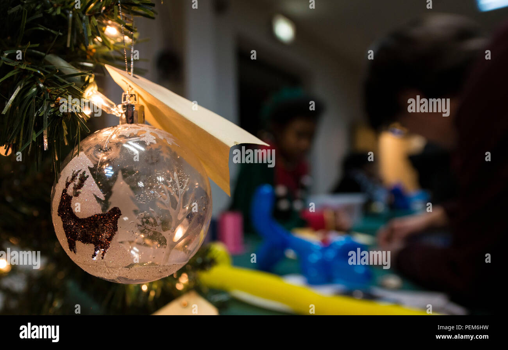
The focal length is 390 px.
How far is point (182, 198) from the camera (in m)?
0.198
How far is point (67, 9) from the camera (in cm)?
21.4
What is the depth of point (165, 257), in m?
0.197
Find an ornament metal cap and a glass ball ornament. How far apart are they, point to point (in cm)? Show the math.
Ornament metal cap: at (131, 110), depth ≈ 20.9 cm
Glass ball ornament: at (130, 205), depth ≈ 18.9 cm
Gap in the image plane ≈ 4.9 cm
Depth gap = 20.9 − 18.9 = 2.0 cm
Distance = √(gap in the image plane² + depth gap²) = √(4.9² + 2.0²) = 5.3 cm
